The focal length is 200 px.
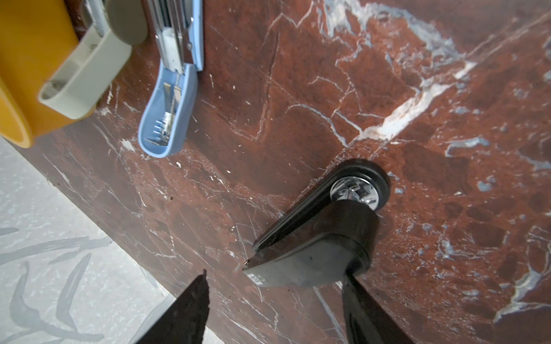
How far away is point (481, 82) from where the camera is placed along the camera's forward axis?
0.084 m

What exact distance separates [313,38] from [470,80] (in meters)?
0.072

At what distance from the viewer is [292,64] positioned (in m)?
0.112

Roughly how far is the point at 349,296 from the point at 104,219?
0.519 metres

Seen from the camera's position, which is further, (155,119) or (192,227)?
(192,227)

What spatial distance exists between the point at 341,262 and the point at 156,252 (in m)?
0.398

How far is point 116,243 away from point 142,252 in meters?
0.145

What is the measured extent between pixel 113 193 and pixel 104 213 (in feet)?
0.394

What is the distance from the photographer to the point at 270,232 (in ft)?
0.617

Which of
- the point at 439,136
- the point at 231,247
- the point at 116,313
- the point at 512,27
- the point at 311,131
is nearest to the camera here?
the point at 512,27

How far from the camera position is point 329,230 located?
0.297ft

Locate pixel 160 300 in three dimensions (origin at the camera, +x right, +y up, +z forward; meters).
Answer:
(-0.292, -0.305, 0.506)

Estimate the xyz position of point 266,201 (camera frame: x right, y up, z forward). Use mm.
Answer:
(-8, -25, 178)

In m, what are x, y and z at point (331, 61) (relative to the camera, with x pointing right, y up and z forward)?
(0.029, 0.054, 0.103)

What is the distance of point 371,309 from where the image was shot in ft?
0.226

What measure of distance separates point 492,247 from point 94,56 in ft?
0.840

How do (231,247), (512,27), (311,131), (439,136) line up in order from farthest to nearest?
(231,247)
(311,131)
(439,136)
(512,27)

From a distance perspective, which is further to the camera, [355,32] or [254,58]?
[254,58]

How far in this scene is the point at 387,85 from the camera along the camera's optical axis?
3.88 inches

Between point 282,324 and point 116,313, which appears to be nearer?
point 282,324

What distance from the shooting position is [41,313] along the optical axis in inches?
15.53

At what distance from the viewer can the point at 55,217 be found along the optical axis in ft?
1.520

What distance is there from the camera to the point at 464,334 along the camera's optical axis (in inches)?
6.19
